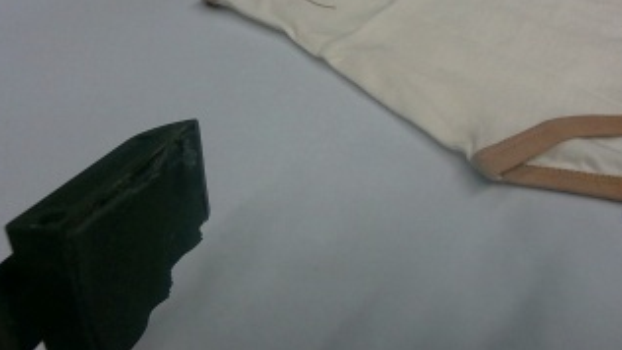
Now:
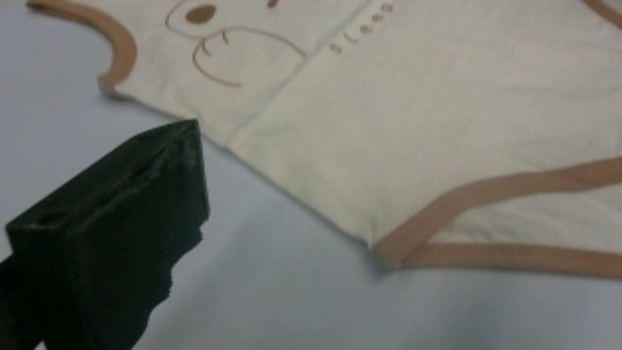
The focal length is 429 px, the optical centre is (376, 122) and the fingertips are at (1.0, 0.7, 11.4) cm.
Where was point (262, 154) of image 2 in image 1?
[356, 65]
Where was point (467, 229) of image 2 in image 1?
[572, 156]
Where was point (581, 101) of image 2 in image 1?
out of view
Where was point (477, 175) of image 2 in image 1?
[582, 111]
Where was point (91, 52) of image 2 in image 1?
out of view
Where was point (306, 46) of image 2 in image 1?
out of view
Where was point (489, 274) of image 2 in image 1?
[594, 201]
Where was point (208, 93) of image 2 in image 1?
[303, 10]
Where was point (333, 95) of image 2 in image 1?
[429, 25]
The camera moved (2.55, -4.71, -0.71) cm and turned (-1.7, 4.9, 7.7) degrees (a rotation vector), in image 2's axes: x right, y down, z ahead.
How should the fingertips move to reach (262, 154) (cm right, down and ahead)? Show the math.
Same point in image 1: (356, 65)
Lens distortion: small
With the camera's turn undone = (356, 65) rotated by (1.7, -4.9, -7.7) degrees = (310, 57)
Parallax in y = 57 - 154 = -97 px
Pixels from centre = 57 - 122 = -65 px
Depth = (focal length * move down - pixels from centre * move ahead) / parallax = (429 * (-4.71) - (-65) * (-0.71)) / (-97) = (-2020.59 - 46.15) / (-97) = -2066.74 / (-97) = 21.3 cm
Right of the camera = (x - centre x) * depth / focal length = (262 - 376) * 21.3 / 429 = -5.7 cm
Down from the camera = (y - centre y) * depth / focal length = (154 - 122) * 21.3 / 429 = 1.6 cm
Offset = (right, down, depth) - fingertips = (-5.7, 1.6, 21.3) - (1.0, 0.7, 11.4) = (-6.7, 0.9, 9.9) cm
Is that point where the fingertips would close? no
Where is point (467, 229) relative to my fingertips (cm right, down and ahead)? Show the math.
Same point in image 1: (572, 156)
Lens distortion: small
With the camera's turn undone = (572, 156) rotated by (1.7, -4.9, -7.7) degrees = (531, 119)
Parallax in y = 119 - 229 = -110 px
Pixels from centre = 119 - 122 = -3 px
Depth = (focal length * move down - pixels from centre * move ahead) / parallax = (429 * (-4.71) - (-3) * (-0.71)) / (-110) = (-2020.59 - 2.13) / (-110) = -2022.72 / (-110) = 18.4 cm
Right of the camera = (x - centre x) * depth / focal length = (467 - 376) * 18.4 / 429 = 3.9 cm
Down from the camera = (y - centre y) * depth / focal length = (229 - 122) * 18.4 / 429 = 4.6 cm
Offset = (right, down, depth) - fingertips = (3.9, 4.6, 18.4) - (1.0, 0.7, 11.4) = (2.9, 3.9, 7.0) cm
Is that point where the fingertips would close? no
